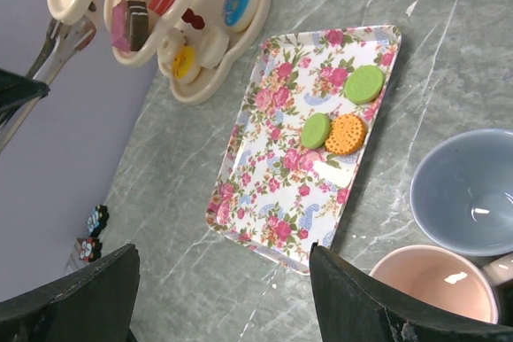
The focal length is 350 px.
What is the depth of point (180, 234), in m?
0.59
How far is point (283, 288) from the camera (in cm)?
43.3
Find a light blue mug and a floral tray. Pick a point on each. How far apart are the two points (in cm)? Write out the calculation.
Light blue mug: pixel (463, 182), depth ≈ 26.8 cm
Floral tray: pixel (281, 192), depth ≈ 45.7 cm
Offset in the image plane ≈ 11.7 cm
Depth offset = 45.7 − 26.8 = 18.9 cm
Total distance = √(offset in the image plane² + depth offset²) = √(11.7² + 18.9²) = 22.2 cm
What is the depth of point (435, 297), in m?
0.31
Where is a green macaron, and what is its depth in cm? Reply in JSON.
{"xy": [364, 84], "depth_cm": 39.4}
